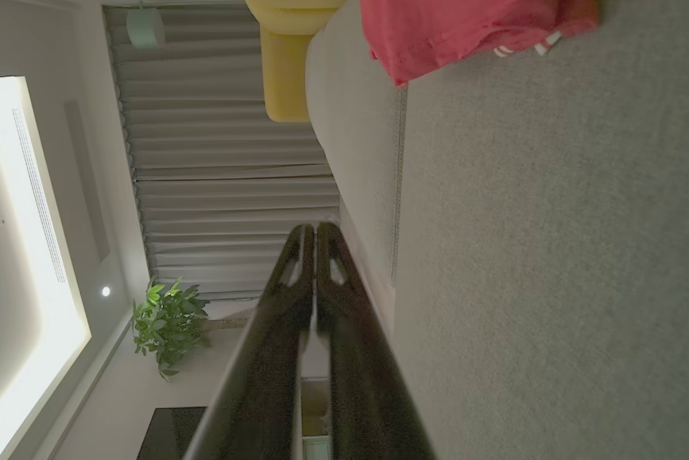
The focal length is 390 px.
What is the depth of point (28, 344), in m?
2.811
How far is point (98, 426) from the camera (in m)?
2.822
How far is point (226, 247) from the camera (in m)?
4.107
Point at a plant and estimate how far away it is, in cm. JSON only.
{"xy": [171, 315], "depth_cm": 341.8}
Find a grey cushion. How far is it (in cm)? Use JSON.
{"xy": [361, 115], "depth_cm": 68.3}
